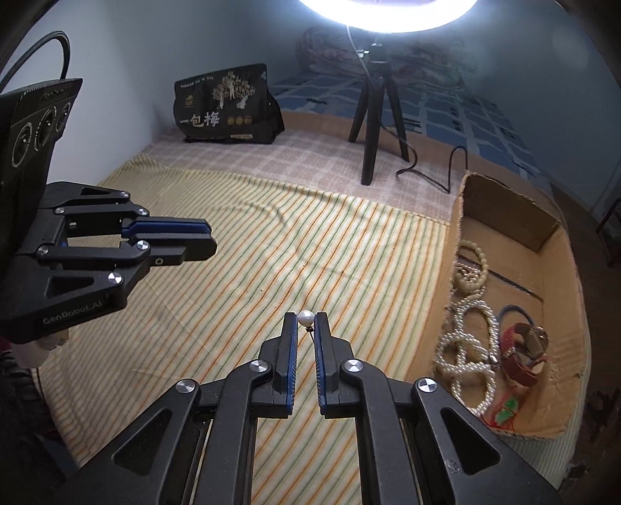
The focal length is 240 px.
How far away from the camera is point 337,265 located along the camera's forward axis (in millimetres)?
235

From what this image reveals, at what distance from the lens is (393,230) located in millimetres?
256

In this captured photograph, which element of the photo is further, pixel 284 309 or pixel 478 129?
pixel 478 129

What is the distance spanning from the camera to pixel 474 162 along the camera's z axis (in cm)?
35.3

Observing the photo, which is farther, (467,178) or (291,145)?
(291,145)

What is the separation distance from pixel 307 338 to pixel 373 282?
0.08 m

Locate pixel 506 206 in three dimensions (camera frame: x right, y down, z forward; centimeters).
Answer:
(25.4, -6.5, 21.7)

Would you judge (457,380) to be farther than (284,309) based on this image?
No

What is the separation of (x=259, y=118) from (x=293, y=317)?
0.38m

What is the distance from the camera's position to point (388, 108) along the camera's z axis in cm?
54.5

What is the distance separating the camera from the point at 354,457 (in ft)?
0.43

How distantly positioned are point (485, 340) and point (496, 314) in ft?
0.12

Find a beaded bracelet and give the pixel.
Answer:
[471,267]

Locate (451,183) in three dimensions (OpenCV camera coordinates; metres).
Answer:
(0.231, -0.118, 0.312)

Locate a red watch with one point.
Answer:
[523,349]

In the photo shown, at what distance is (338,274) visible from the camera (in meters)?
0.23

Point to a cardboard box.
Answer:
[539, 229]

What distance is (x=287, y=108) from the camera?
21.29 inches

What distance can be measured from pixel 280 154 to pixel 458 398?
0.40 meters

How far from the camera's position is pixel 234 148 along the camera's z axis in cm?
39.9
